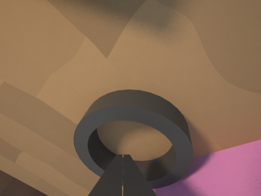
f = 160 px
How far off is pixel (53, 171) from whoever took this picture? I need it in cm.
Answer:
Estimated at 21.6 centimetres.
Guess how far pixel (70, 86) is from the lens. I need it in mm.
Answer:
Approximately 137 millimetres.
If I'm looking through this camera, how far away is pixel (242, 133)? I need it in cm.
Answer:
Roughly 13.3 centimetres from the viewpoint.
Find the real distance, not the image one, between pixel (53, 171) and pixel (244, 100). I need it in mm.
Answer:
Around 237 millimetres, point to point.
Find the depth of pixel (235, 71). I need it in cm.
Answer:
The depth is 10.9 centimetres.
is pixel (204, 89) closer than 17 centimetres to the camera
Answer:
yes
